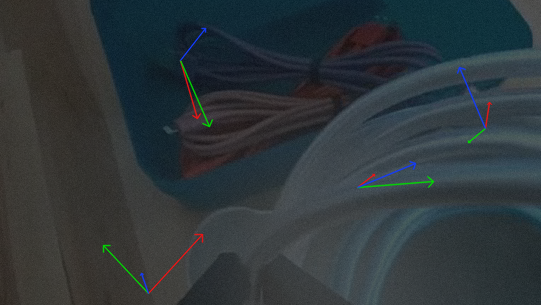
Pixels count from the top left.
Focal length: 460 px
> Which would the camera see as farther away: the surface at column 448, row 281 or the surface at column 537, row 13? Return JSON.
{"value": "surface at column 537, row 13"}
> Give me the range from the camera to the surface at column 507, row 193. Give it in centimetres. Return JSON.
{"value_cm": 8.5}
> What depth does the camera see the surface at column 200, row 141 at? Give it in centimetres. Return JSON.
{"value_cm": 22.1}
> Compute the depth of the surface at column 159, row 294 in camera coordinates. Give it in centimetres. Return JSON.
{"value_cm": 23.0}
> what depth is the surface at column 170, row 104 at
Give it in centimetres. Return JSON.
{"value_cm": 27.2}
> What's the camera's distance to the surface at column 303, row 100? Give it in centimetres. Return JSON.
{"value_cm": 24.5}
